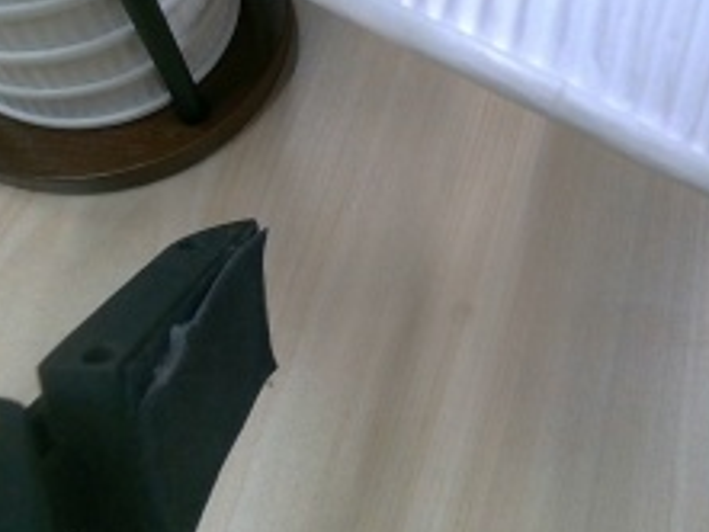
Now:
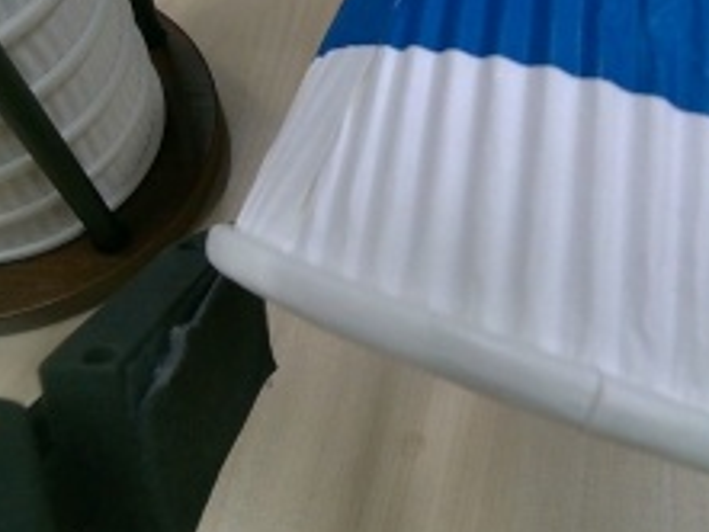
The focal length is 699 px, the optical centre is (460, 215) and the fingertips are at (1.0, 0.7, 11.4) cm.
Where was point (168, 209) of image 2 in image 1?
[242, 87]
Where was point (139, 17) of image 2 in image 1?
out of view
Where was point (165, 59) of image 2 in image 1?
out of view
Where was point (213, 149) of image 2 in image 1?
[283, 31]
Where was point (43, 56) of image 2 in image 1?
out of view
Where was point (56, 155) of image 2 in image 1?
[154, 25]
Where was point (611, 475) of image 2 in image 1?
[637, 372]
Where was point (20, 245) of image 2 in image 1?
[114, 112]
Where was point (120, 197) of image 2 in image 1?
[202, 72]
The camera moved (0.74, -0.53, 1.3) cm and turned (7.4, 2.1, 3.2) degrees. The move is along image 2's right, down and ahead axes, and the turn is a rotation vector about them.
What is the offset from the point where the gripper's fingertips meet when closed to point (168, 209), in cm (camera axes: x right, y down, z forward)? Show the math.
In image 1: (242, 87)
Lens distortion: small
Corrected for the turn = (242, 87) rotated by (-7.4, -2.1, -3.2) degrees = (213, 191)
Parallax in x = 213 - 168 = 45 px
Pixels from centre = 213 - 460 = -247 px
Depth = (focal length * move right - pixels from centre * move ahead) / parallax = (699 * 0.74 - (-247) * 1.3) / 45 = (517.26 - (-321.1)) / 45 = 838.36 / 45 = 18.6 cm
Right of the camera = (x - centre x) * depth / focal length = (168 - 460) * 18.6 / 699 = -7.8 cm
Down from the camera = (y - centre y) * depth / focal length = (209 - 215) * 18.6 / 699 = -0.2 cm
Offset = (right, down, depth) - fingertips = (-7.8, -0.2, 18.6) - (1.0, 0.7, 11.4) = (-8.8, -0.9, 7.2) cm
If I closed now, would that point be between the fingertips? no
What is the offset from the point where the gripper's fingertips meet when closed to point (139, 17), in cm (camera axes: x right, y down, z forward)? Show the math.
In image 1: out of view, so can't triangulate
Depth by eye ≈ 18.8 cm
Right of the camera = (x - centre x) * depth / focal length = (139 - 460) * 18.8 / 699 = -8.6 cm
Down from the camera = (y - centre y) * depth / focal length = (17 - 215) * 18.8 / 699 = -5.3 cm
Offset = (right, down, depth) - fingertips = (-8.6, -5.3, 18.8) - (1.0, 0.7, 11.4) = (-9.6, -6.0, 7.4) cm
If I closed now, would that point be between the fingertips? no
